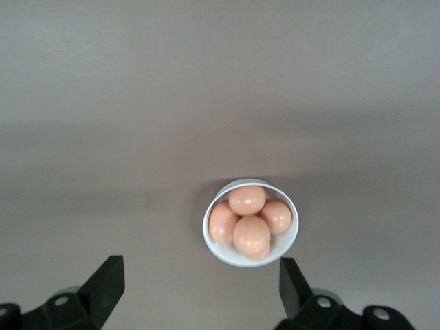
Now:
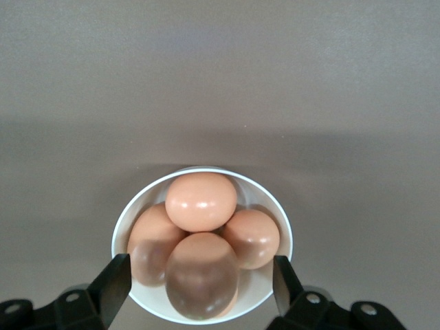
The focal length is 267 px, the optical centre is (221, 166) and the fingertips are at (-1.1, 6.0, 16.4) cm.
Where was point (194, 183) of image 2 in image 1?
[243, 191]
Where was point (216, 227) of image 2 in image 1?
[256, 212]
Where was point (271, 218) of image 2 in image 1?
[285, 205]
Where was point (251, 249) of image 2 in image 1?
[276, 222]
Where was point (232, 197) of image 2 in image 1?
[263, 196]
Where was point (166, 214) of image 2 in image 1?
[229, 207]
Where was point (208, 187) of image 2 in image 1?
[250, 192]
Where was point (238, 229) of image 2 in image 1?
[268, 212]
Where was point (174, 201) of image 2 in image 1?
[233, 201]
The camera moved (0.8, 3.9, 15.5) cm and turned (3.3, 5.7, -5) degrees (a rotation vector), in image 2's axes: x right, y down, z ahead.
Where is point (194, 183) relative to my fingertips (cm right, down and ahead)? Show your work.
Same point in image 1: (243, 191)
Lens distortion: small
Without the rotation = (243, 191) rotated by (-3.3, -5.7, 5) degrees = (214, 207)
Disparity in y = 207 − 183 = 24 px
Pixels from centre = 207 − 166 = 41 px
Depth = (focal length × move down − pixels from centre × move ahead) ÷ disparity = (267 × 3.9 − 41 × 15.5) ÷ 24 = (1041.3 − 635.5) ÷ 24 = 405.8 ÷ 24 = 16.9 cm
Right of the camera = (x − centre x) × depth ÷ focal length = (194 − 221) × 16.9 ÷ 267 = -1.7 cm
Down from the camera = (y − centre y) × depth ÷ focal length = (183 − 166) × 16.9 ÷ 267 = 1.1 cm
From the fingertips = (right, down, depth) − fingertips = (-1.7, 1.1, 16.9) − (-1.1, 6.0, 16.4) = (-0.6, -4.9, 0.5) cm
Would the fingertips close on that exact spot? no
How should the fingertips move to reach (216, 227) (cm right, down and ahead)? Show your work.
Same point in image 1: (256, 212)
Lens distortion: small
Without the rotation = (256, 212) rotated by (-3.3, -5.7, 5) degrees = (225, 229)
Disparity in x = 225 − 216 = 9 px, too small to triangulate
Depth ≈ 17.8 cm
Right of the camera = (x − centre x) × depth ÷ focal length = (216 − 221) × 17.8 ÷ 267 = -0.3 cm
Down from the camera = (y − centre y) × depth ÷ focal length = (227 − 166) × 17.8 ÷ 267 = 4.1 cm
From the fingertips = (right, down, depth) − fingertips = (-0.3, 4.1, 17.8) − (-1.1, 6.0, 16.4) = (0.8, -1.9, 1.4) cm
Would the fingertips close on that exact spot? no
